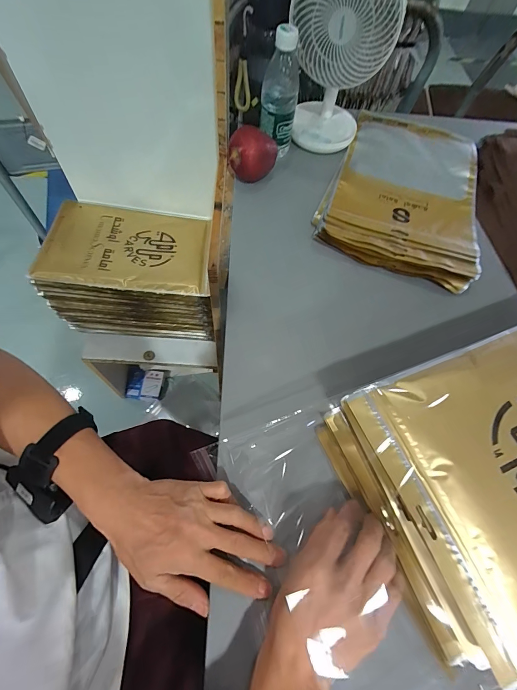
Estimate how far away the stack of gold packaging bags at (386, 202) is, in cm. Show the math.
Opposite edges: (314, 214), (481, 270)
Actual span ≈ 31.6 cm
Apparent span = √((481 − 314)² + (270 − 214)²) = 176 px
Focal length ≈ 320 px
Depth = focal length × actual span ÷ apparent span = 320 × 31.6 ÷ 176 = 57.5 cm
